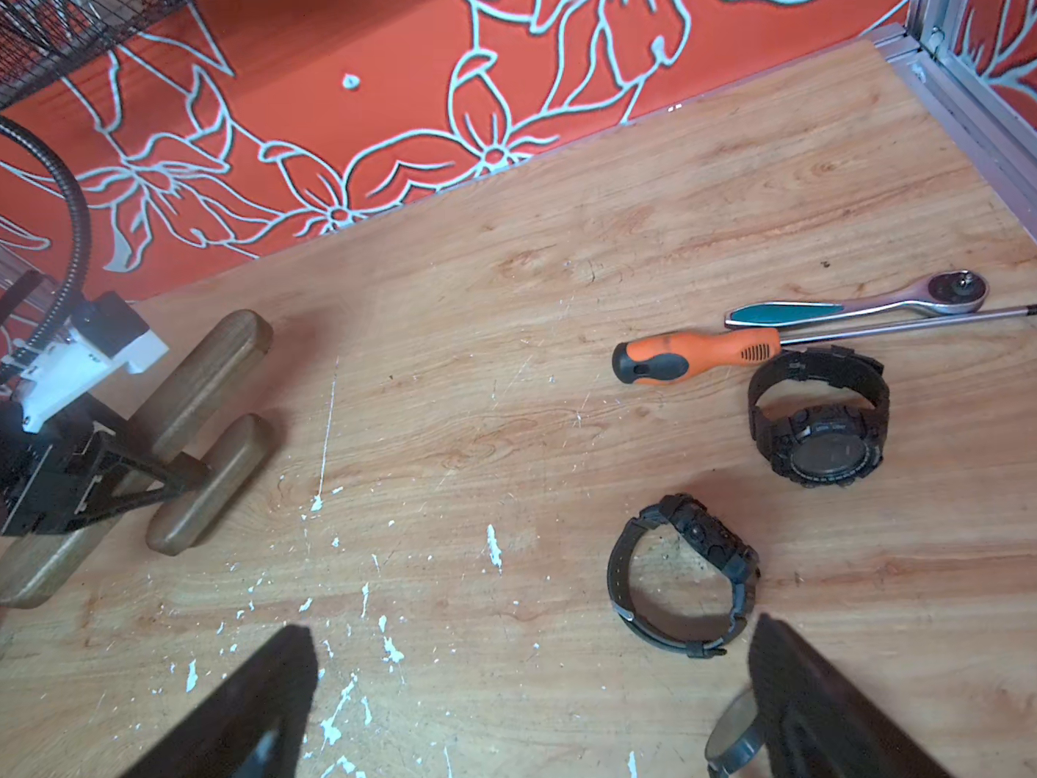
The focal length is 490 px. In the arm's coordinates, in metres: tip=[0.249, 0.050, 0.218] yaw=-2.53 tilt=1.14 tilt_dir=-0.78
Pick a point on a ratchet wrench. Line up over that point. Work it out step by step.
Ratchet wrench: at (915, 303)
Going straight down, the gripper lands at: (681, 722)
Gap right in the picture ≈ 0.183 m
Gap up in the picture ≈ 0.207 m
Picture right, in the arm's axes = (cos(yaw), sin(yaw)) = (cos(-2.53), sin(-2.53)) = (-0.819, -0.574)
Picture up, in the arm's axes = (-sin(yaw), cos(yaw)) = (0.574, -0.819)
Move = gap right × picture right + gap up × picture up = 0.183 × (-0.819, -0.574) + 0.207 × (0.574, -0.819) = (-0.031, -0.275) m
Goal = tip + move = (0.249, 0.050) + (-0.031, -0.275) = (0.218, -0.225) m
Length of the move = √((-0.031)² + (-0.275)²) = 0.277 m
Lined up already (within 0.02 m)? 0.277 ≥ 0.02, so no
